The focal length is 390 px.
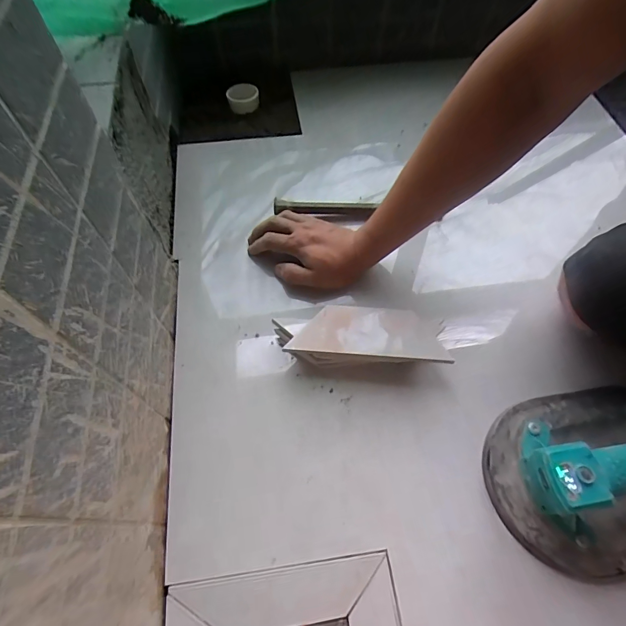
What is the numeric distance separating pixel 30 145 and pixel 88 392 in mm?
156

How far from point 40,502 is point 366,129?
2.949 feet

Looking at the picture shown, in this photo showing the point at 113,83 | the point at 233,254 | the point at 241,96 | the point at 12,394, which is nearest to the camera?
the point at 12,394

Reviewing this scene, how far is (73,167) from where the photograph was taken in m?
0.274

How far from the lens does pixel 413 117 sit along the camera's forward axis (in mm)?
924

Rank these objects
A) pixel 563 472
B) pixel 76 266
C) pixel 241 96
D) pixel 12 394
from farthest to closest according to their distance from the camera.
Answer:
1. pixel 241 96
2. pixel 563 472
3. pixel 76 266
4. pixel 12 394

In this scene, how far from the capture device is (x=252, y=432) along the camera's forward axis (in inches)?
16.46

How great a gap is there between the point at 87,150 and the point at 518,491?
483mm

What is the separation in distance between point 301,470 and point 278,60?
719 mm

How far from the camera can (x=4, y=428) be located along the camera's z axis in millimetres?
183

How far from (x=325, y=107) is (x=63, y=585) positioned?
0.775 metres

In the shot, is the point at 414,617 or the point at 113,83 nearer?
the point at 414,617

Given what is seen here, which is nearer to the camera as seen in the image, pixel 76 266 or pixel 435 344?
pixel 76 266

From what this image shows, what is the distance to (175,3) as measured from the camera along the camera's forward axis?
0.503 m

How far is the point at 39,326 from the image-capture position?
0.219m

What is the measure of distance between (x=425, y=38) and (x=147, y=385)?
0.790 m

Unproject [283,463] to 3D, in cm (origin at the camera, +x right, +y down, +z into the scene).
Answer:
(-3.1, 15.8, 40.8)

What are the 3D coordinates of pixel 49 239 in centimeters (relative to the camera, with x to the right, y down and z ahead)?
(-16.0, -4.5, 23.6)

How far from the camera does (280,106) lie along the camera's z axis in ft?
2.314

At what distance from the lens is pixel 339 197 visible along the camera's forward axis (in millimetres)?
1045

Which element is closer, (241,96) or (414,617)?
(414,617)

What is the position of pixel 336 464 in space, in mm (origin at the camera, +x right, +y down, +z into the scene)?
(25, 159, 408)

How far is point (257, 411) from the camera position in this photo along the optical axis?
0.426 metres
